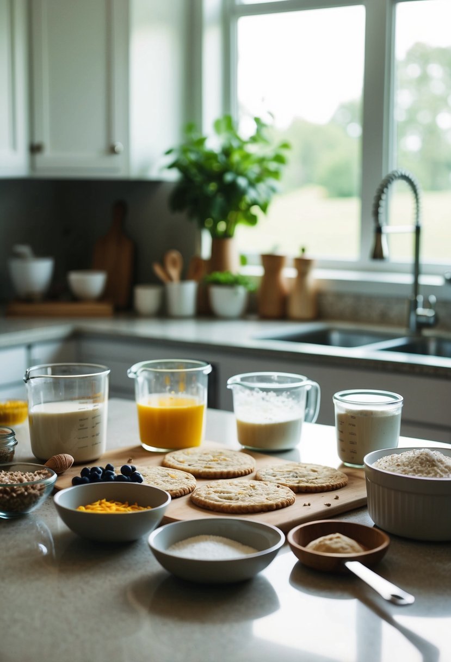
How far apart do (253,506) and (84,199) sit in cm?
309

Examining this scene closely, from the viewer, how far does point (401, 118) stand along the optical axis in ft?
10.7

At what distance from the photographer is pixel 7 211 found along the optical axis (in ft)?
12.6

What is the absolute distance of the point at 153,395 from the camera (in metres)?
1.59

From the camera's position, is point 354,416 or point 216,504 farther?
point 354,416

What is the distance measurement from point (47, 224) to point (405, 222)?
5.82 feet

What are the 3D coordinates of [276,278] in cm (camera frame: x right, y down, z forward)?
(21, -22, 340)

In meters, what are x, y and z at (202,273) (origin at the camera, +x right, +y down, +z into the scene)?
(-0.10, -0.25, 3.59)

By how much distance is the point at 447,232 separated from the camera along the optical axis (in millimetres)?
3180

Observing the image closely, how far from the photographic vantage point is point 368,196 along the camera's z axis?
3.35 meters

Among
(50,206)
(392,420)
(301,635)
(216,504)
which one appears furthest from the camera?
(50,206)

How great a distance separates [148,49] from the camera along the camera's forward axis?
342 cm

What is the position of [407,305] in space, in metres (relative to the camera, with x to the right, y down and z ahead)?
(0.71, -0.10, 3.18)

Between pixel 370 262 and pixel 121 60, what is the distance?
1.31m

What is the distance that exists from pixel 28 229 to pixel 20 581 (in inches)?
124

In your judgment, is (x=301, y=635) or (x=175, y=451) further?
(x=175, y=451)

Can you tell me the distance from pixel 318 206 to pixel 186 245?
651mm

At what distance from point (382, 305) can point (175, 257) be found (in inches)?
36.9

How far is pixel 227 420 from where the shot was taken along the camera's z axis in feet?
6.05

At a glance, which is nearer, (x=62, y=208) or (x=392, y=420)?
(x=392, y=420)

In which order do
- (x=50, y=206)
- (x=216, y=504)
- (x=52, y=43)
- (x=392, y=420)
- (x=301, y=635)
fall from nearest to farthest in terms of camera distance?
1. (x=301, y=635)
2. (x=216, y=504)
3. (x=392, y=420)
4. (x=52, y=43)
5. (x=50, y=206)

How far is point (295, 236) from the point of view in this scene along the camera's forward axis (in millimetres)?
3633

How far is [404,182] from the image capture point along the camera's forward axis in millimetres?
3277
